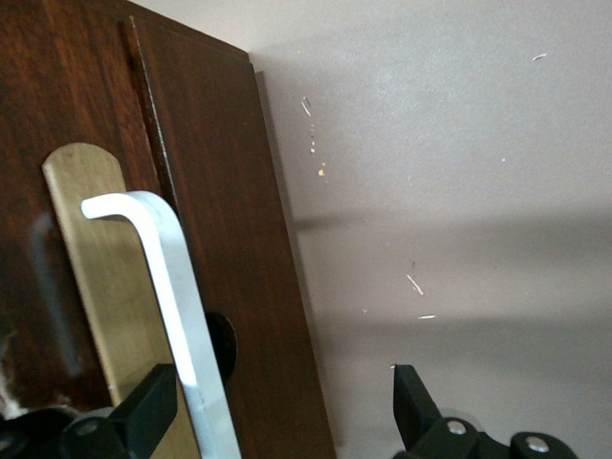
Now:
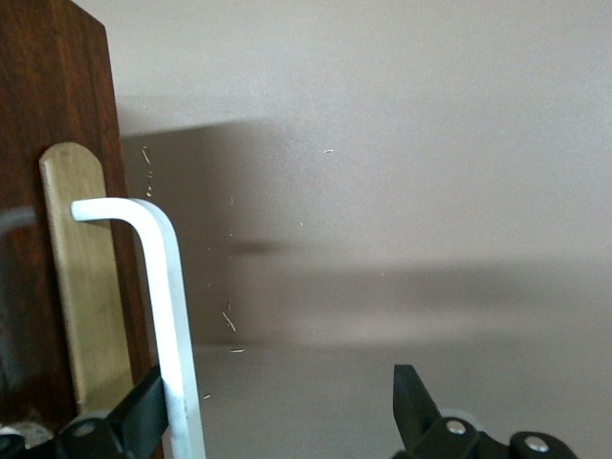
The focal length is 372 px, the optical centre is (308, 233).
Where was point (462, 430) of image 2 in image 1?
on the gripper
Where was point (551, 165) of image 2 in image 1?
out of view
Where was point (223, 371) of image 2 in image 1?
[410, 340]
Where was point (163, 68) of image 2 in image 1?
[314, 2]
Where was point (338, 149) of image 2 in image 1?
[554, 51]
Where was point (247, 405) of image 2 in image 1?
[441, 378]
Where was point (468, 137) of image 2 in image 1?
out of view
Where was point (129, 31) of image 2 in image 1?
out of view
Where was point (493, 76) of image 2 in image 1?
out of view
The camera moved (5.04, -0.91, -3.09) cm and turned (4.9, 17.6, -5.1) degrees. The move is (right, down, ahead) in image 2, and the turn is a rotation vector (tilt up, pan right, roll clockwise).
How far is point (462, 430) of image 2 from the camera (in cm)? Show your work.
In image 1: it moves with the camera, so can't triangulate
Estimated depth ≈ 10.0 cm
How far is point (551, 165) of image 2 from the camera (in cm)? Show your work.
In image 1: out of view, so can't triangulate
Estimated depth ≈ 24.6 cm
